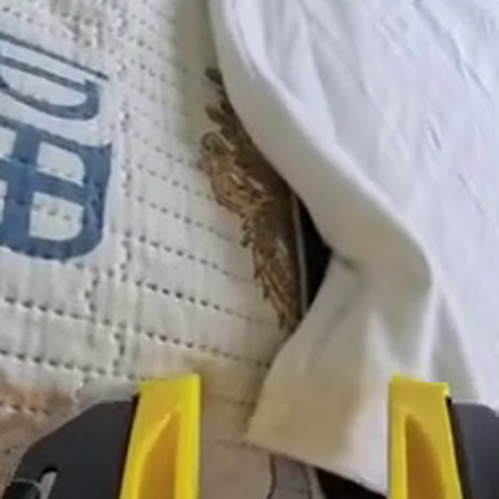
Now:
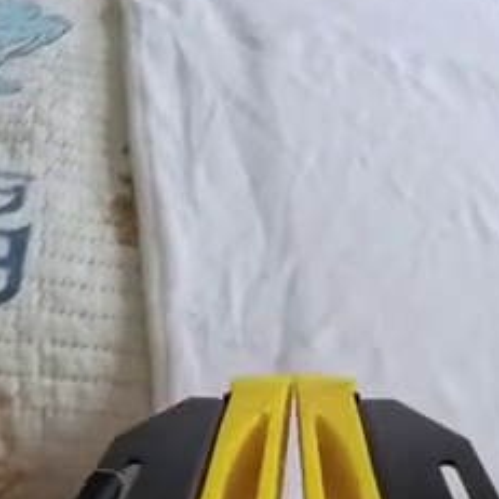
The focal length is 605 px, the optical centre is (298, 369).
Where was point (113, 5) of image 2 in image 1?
out of view
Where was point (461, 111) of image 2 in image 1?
out of view
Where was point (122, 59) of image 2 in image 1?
out of view
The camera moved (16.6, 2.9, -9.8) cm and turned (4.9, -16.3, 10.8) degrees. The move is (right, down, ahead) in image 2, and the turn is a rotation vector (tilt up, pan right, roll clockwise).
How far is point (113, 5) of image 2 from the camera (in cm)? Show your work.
Same point in image 1: out of view, so can't triangulate
Depth ≈ 58.1 cm
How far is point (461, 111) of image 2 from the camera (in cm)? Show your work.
Same point in image 1: out of view, so can't triangulate
Depth ≈ 65.6 cm
